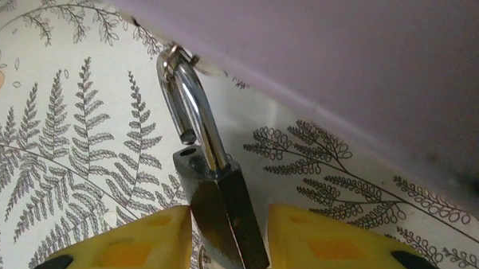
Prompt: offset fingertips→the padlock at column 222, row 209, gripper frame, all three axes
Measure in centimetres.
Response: 0.2 centimeters left; 1.1 centimeters up; 0.7 centimeters back.

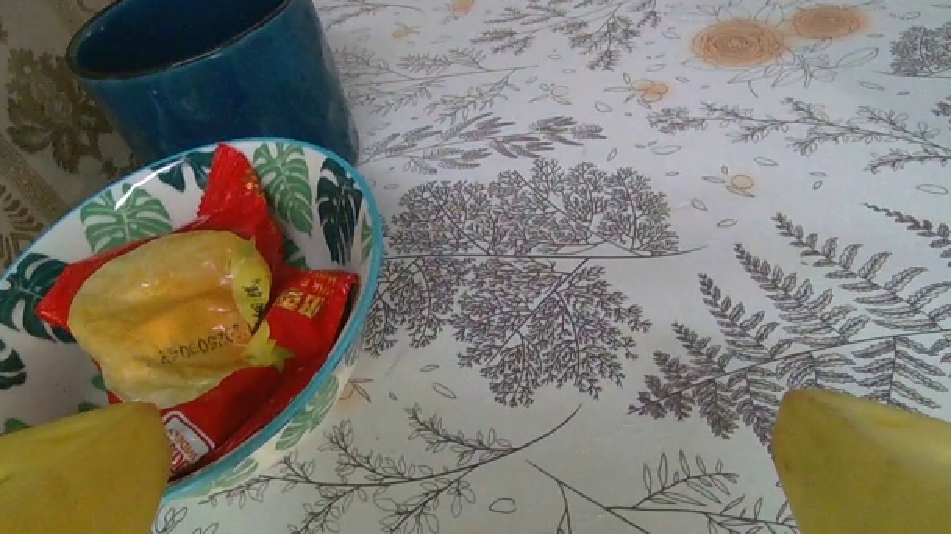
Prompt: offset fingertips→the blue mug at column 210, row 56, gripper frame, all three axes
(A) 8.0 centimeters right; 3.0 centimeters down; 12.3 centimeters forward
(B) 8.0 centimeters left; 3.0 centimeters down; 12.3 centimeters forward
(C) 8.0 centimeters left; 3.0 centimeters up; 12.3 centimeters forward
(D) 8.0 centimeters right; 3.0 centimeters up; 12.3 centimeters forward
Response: C

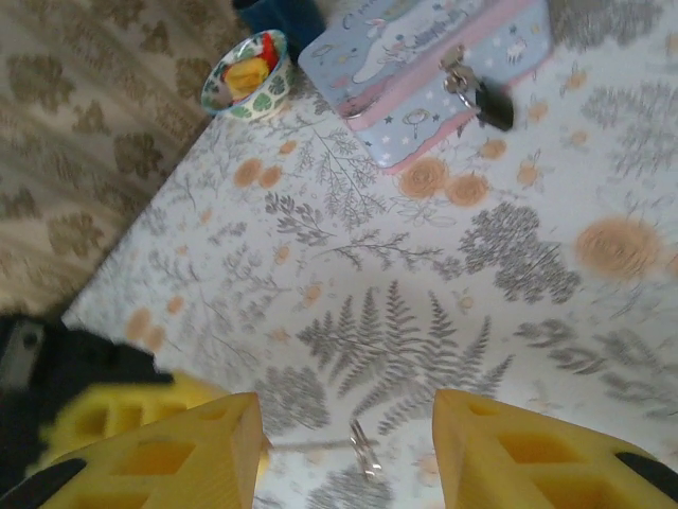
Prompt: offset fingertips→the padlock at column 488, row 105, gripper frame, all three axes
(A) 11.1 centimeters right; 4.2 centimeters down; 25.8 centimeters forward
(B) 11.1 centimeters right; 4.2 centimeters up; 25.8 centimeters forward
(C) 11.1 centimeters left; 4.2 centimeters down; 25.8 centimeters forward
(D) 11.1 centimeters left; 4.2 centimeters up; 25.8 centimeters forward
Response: B

